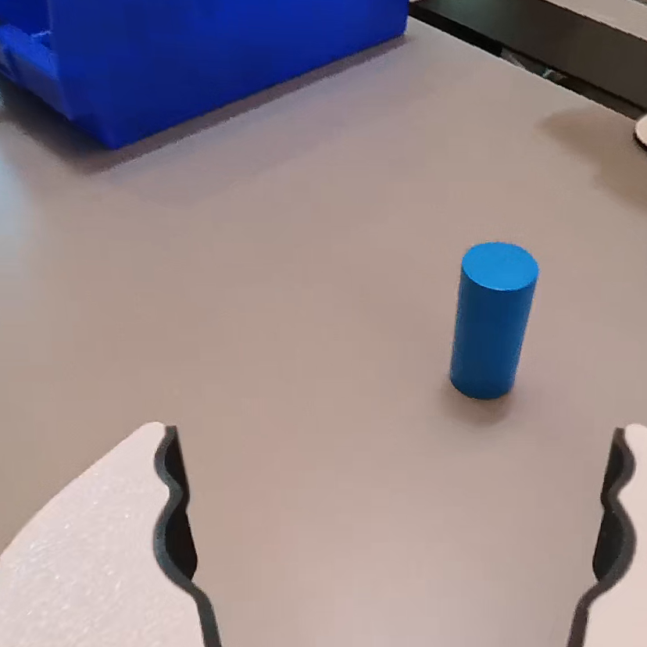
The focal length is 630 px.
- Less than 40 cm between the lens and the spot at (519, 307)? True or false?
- true
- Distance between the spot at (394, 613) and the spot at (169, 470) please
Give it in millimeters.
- around 123 mm
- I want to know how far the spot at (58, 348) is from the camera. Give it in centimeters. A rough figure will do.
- around 31 cm
